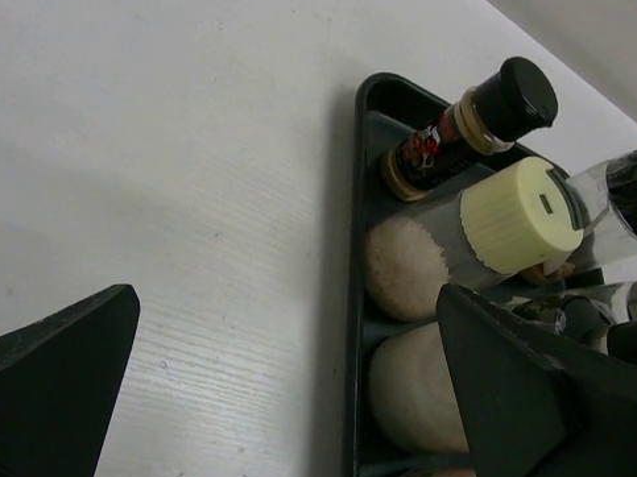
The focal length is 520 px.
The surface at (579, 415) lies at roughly 0.074 m from the camera.
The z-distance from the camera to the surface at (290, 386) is 0.248 m.
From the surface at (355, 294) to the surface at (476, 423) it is 0.148 m.
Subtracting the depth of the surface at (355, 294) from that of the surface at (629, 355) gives -0.084 m.
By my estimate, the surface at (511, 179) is 0.225 m from the camera.
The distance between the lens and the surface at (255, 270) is 0.260 m.
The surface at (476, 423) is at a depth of 0.118 m.
